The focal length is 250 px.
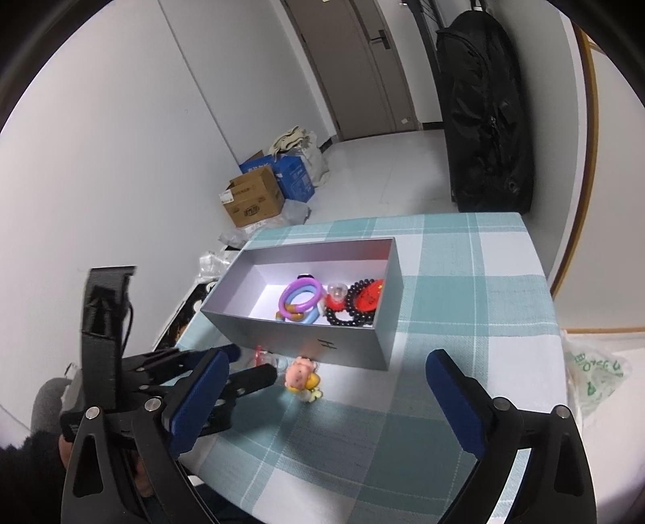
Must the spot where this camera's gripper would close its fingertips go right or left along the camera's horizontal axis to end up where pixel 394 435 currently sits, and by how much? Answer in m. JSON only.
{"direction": "right", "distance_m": 0.047}

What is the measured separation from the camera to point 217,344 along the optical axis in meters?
0.277

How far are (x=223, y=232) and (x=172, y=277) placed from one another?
1.246ft

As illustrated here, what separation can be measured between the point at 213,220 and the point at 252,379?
1.217 metres

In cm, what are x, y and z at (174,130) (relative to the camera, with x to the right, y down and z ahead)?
(-75.0, -72.6, 87.7)

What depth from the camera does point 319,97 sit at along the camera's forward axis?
6.635 ft

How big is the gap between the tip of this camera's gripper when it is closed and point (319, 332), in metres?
0.047

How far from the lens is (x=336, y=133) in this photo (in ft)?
7.595

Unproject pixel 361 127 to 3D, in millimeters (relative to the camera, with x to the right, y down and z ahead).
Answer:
(346, -1562, 2203)

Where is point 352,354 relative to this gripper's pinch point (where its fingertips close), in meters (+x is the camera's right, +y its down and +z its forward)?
(0.017, 0.021, 0.056)

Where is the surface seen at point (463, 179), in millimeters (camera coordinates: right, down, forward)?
(271, -201, 415)

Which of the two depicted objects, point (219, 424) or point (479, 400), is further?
point (219, 424)

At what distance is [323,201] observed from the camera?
1.434 m

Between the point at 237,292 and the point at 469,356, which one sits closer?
the point at 469,356

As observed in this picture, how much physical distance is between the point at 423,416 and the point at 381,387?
0.138ft

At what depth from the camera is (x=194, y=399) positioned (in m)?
0.072

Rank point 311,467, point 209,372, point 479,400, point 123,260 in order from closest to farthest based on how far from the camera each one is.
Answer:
point 479,400 → point 209,372 → point 311,467 → point 123,260

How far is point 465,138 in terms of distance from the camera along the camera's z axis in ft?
1.101

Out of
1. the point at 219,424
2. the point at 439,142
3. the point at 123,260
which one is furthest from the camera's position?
the point at 439,142

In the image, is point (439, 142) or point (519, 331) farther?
point (439, 142)

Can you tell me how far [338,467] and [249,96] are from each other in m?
1.862

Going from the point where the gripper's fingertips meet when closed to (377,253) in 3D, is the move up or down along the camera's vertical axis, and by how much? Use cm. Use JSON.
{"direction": "up", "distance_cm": 6.1}

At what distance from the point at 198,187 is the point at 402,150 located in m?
1.486

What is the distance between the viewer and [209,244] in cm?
117.3

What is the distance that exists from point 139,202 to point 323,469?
3.749 feet

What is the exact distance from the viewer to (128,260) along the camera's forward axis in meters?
0.789

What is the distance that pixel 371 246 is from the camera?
22.6 cm
